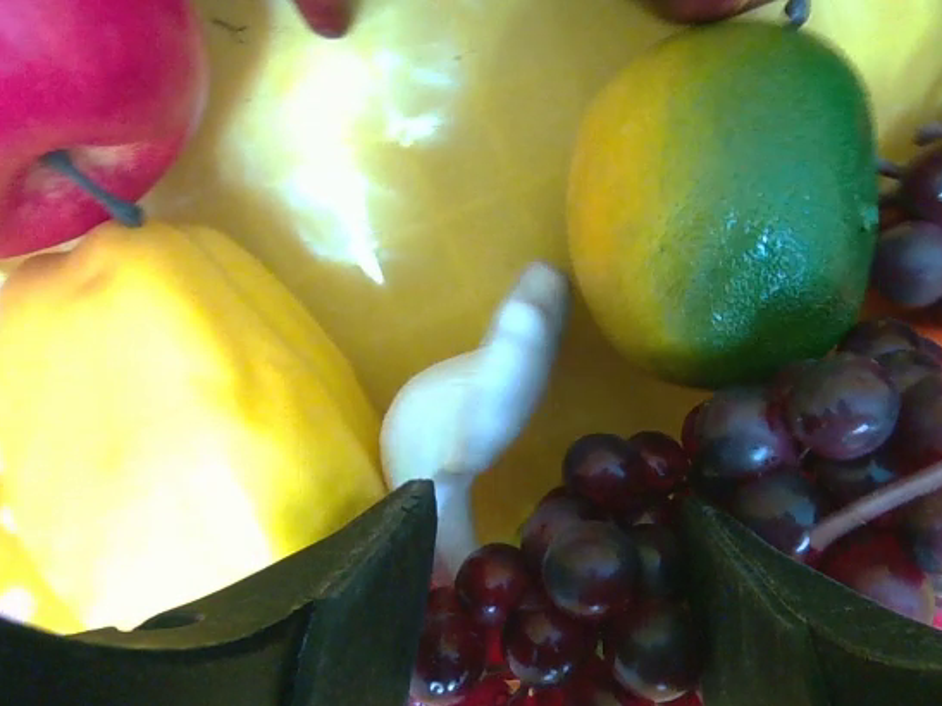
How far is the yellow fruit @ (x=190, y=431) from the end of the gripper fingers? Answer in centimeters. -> 7.5
